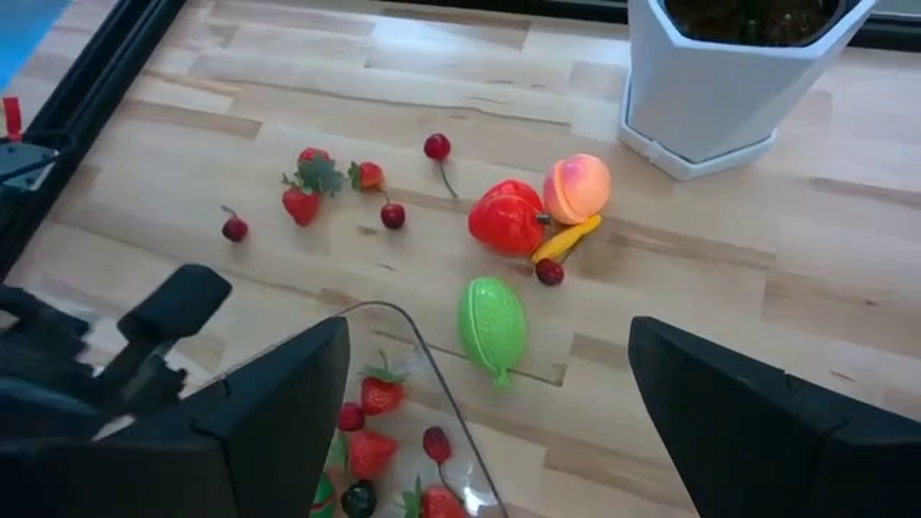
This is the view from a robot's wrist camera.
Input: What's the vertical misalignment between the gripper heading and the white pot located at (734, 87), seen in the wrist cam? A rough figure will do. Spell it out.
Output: Up by fifty-two millimetres
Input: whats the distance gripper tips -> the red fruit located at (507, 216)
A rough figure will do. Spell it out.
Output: Two hundred fifty-six millimetres
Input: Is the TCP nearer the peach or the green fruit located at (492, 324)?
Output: The green fruit
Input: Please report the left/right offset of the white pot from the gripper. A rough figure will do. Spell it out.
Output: Right by one hundred sixty-three millimetres
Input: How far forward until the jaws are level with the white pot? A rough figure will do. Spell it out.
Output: Two hundred seventeen millimetres
